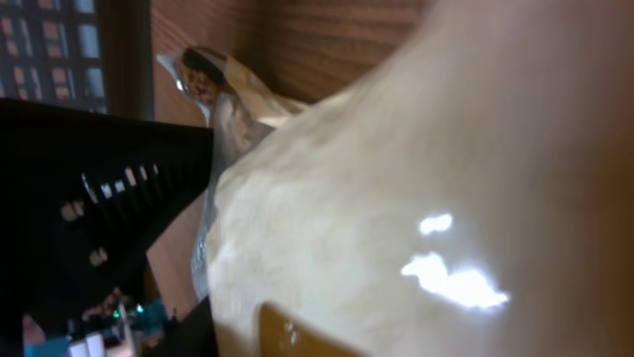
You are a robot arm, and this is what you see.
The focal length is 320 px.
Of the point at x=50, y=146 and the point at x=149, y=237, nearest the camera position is the point at x=50, y=146.
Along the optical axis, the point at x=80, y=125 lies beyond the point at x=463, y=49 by 0.026 meters.
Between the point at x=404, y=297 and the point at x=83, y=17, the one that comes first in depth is the point at x=404, y=297.
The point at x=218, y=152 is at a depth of 0.130 meters.
